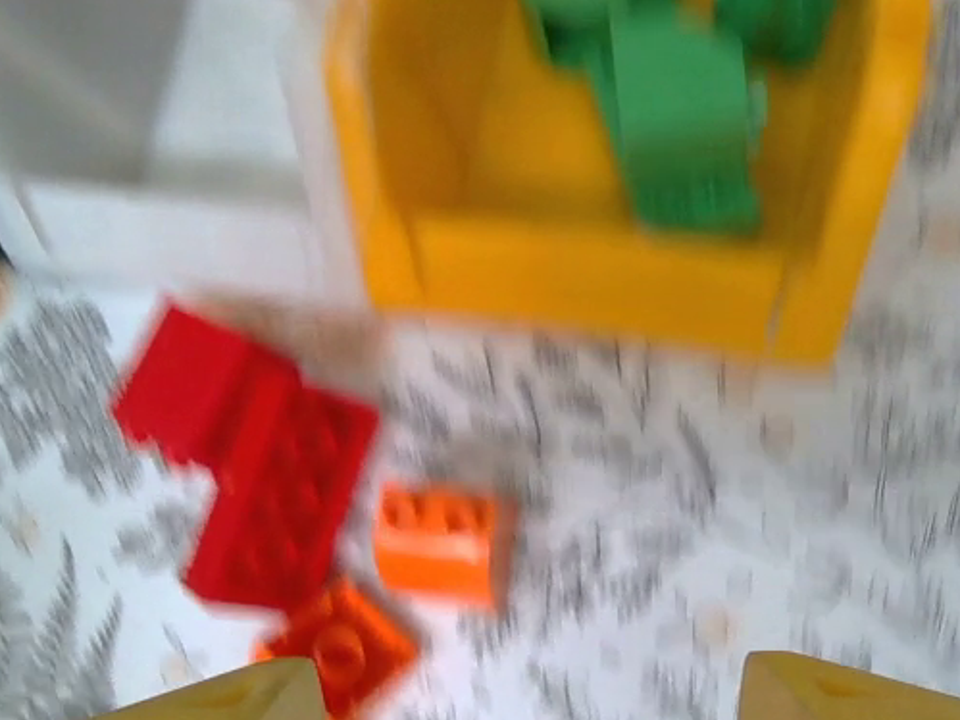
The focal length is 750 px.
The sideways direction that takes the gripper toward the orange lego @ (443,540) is left.
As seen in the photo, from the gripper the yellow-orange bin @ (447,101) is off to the left.
